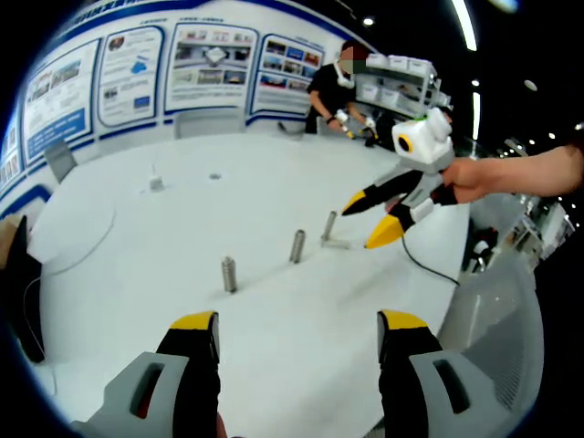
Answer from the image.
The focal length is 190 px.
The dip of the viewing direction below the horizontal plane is 34°.
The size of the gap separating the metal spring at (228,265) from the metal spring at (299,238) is 9.3 centimetres.
